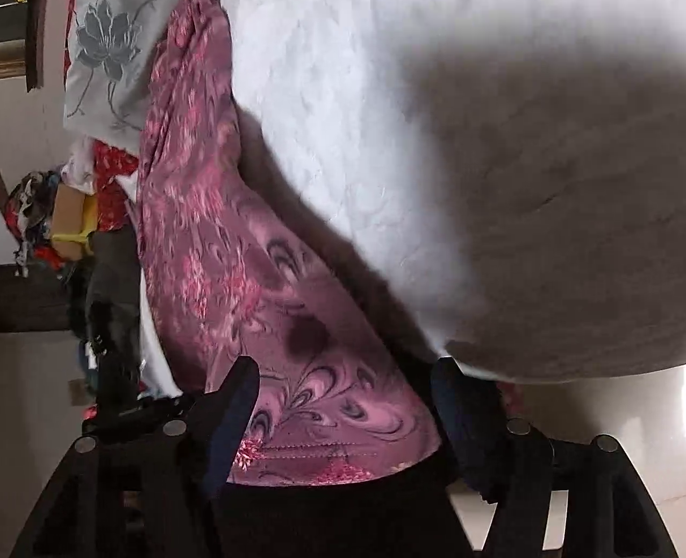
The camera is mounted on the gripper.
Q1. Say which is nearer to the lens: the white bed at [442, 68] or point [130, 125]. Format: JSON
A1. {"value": "white bed at [442, 68]"}

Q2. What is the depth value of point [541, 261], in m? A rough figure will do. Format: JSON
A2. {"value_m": 0.07}

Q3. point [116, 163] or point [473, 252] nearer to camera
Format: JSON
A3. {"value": "point [473, 252]"}

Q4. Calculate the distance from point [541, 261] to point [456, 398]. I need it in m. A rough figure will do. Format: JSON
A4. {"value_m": 0.04}

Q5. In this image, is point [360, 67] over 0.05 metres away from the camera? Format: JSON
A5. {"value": true}

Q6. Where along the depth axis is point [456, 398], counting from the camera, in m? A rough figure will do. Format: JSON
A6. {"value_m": 0.08}

